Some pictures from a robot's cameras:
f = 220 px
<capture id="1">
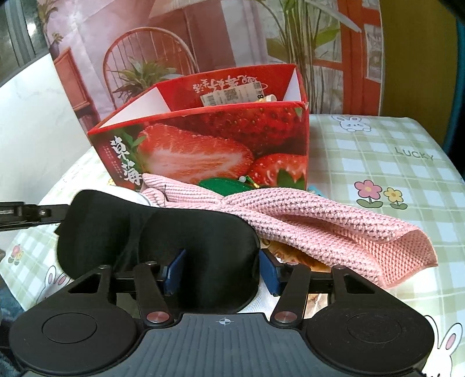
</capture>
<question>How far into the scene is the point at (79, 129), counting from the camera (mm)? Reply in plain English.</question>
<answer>The camera is separated from the point at (79, 129) by 907 millimeters.</answer>
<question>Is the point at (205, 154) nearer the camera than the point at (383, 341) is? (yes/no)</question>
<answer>no</answer>
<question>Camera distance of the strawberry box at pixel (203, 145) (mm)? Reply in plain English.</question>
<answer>The z-distance from the camera to the strawberry box at pixel (203, 145) is 238 millimeters.</answer>
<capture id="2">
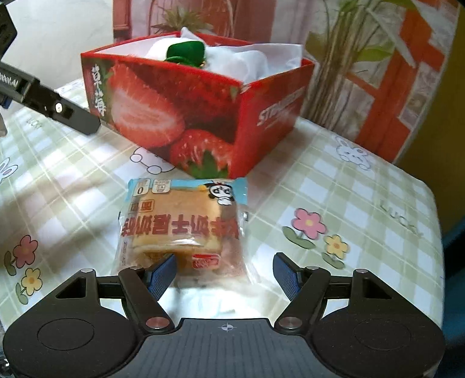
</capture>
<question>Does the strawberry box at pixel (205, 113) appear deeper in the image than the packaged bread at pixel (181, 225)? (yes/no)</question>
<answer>yes</answer>
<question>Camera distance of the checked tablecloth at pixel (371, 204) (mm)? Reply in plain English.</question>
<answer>The distance between the lens and the checked tablecloth at pixel (371, 204) is 273 millimeters.</answer>
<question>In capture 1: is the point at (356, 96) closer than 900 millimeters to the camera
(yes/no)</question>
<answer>yes</answer>
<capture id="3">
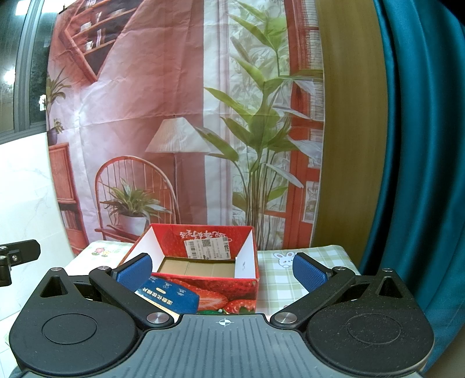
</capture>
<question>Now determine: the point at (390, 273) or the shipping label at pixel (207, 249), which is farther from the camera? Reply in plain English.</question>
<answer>When the point at (390, 273) and the shipping label at pixel (207, 249) are compared by camera distance, the farther is the shipping label at pixel (207, 249).</answer>
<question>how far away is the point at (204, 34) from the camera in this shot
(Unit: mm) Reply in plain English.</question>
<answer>From the lens, the point at (204, 34) is about 552 millimeters away.</answer>
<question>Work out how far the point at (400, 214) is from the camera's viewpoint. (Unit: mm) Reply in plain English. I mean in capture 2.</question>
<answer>Along the camera's viewing axis, the point at (400, 214) is 268 millimeters out.</answer>
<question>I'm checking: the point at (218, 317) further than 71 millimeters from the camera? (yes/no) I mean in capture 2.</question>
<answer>yes</answer>
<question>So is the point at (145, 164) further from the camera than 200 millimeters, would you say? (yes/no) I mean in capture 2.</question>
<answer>yes</answer>
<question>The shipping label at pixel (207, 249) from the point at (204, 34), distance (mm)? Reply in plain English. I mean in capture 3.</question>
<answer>A straight line from the shipping label at pixel (207, 249) to the point at (204, 34) would be 694 millimeters long.</answer>
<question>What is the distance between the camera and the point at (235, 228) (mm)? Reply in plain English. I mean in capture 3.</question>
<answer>The point at (235, 228) has a depth from the camera of 603 millimeters.</answer>
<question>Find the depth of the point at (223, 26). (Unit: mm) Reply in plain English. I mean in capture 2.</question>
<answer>As far as I can tell, the point at (223, 26) is 505 millimeters from the camera.</answer>
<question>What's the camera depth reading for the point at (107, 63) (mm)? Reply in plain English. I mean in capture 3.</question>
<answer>The point at (107, 63) sits 627 millimeters from the camera.</answer>
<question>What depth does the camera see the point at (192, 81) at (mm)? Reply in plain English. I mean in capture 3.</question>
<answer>The estimated depth of the point at (192, 81) from the camera is 621 millimeters.</answer>
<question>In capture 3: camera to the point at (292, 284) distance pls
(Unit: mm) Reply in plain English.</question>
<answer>The point at (292, 284) lies at roughly 536 millimeters from the camera.</answer>
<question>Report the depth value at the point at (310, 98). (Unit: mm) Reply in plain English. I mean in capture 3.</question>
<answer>The picture puts the point at (310, 98) at a depth of 574 millimeters.</answer>
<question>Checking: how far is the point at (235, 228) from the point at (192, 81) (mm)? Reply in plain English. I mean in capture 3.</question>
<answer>Going straight from the point at (235, 228) to the point at (192, 81) covers 486 millimeters.</answer>
